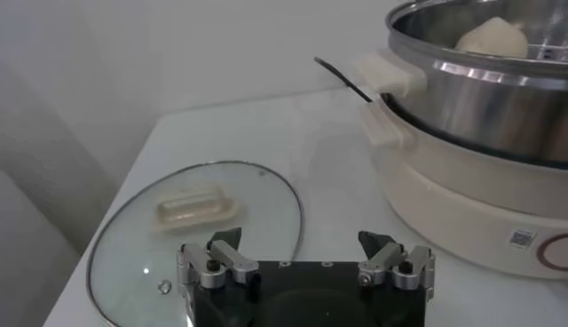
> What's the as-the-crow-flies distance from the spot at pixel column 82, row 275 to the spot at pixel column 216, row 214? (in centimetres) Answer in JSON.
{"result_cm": 18.8}
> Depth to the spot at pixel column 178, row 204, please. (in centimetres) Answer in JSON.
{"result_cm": 37.7}
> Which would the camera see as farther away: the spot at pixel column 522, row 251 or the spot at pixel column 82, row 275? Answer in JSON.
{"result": "spot at pixel column 82, row 275"}
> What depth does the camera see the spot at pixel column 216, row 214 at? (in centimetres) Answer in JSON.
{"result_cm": 38.1}
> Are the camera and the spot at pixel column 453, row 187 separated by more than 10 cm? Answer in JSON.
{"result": true}
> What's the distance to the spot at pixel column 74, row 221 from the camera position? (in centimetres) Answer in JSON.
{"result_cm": 86.8}
